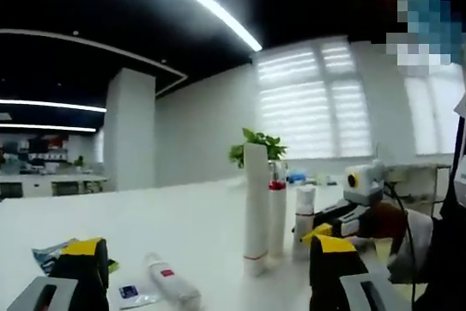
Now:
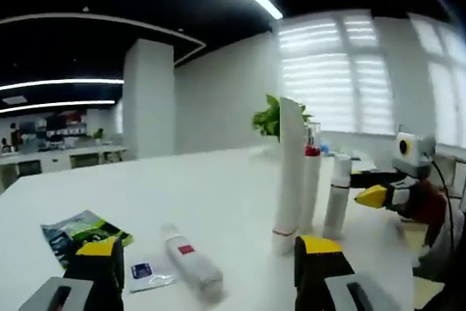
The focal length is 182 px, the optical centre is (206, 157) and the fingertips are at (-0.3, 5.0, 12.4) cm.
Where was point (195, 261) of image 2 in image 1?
[175, 281]
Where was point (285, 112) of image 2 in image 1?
[250, 154]
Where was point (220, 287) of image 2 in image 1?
[197, 303]
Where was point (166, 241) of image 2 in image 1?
[150, 267]
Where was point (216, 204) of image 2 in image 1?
[194, 234]
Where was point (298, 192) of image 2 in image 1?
[264, 222]
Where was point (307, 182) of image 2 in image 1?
[273, 212]
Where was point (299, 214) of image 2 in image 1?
[266, 240]
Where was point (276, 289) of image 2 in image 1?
[249, 304]
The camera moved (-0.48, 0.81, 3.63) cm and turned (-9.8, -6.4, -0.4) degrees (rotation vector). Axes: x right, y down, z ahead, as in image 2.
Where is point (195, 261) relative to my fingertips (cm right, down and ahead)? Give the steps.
Match in image 1: (175, 281)
Lens distortion: too large to triangulate
Estimated depth ≈ 16.1 cm
Right of the camera ≈ -1.1 cm
Down from the camera ≈ 10.4 cm
From the fingertips = (right, down, depth) - fingertips = (-1.1, 10.4, 16.1) - (-0.3, 5.0, 12.4) = (-0.8, 5.4, 3.7) cm
Between the fingers? no
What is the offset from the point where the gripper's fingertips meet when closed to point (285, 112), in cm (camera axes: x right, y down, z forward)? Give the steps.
Match in image 1: (250, 154)
Lens distortion: too large to triangulate
Estimated depth ≈ 17.3 cm
Right of the camera ≈ 8.3 cm
Down from the camera ≈ -4.7 cm
From the fingertips = (right, down, depth) - fingertips = (8.3, -4.7, 17.3) - (-0.3, 5.0, 12.4) = (8.6, -9.7, 4.9) cm
Between the fingers? no
